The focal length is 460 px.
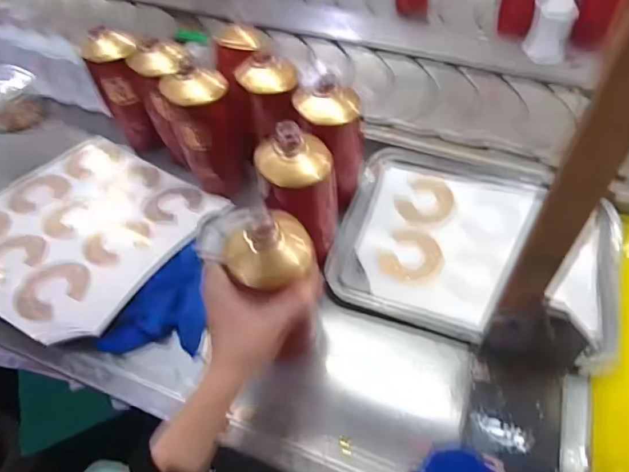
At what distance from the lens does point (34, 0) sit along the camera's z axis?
1.138 metres

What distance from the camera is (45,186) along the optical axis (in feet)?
2.397

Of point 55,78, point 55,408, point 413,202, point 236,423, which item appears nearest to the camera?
point 236,423

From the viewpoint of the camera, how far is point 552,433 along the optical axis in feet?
1.467

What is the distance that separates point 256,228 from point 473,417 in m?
0.301

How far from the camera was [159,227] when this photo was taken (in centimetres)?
65.5

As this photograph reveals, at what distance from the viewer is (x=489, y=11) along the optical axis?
873 mm

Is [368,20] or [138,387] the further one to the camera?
[368,20]

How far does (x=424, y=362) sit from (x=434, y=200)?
23.6cm

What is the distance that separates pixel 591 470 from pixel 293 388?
325 millimetres

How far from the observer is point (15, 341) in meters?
0.566

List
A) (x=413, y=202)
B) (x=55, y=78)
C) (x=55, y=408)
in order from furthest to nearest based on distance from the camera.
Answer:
1. (x=55, y=78)
2. (x=55, y=408)
3. (x=413, y=202)

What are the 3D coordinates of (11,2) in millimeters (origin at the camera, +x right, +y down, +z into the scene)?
(-707, -550, 1139)

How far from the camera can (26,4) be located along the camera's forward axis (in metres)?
1.136

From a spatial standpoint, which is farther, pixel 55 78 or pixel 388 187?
pixel 55 78

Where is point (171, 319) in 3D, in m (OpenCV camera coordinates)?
(-0.170, 0.101, 0.566)

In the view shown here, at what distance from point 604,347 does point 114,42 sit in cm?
76.2

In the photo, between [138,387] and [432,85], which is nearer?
[138,387]

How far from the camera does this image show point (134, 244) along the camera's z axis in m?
0.628

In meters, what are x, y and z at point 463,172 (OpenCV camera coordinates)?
(0.221, -0.095, 0.664)

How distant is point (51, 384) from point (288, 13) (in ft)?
2.687

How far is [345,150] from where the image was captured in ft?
1.899

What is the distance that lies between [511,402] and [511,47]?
667 mm
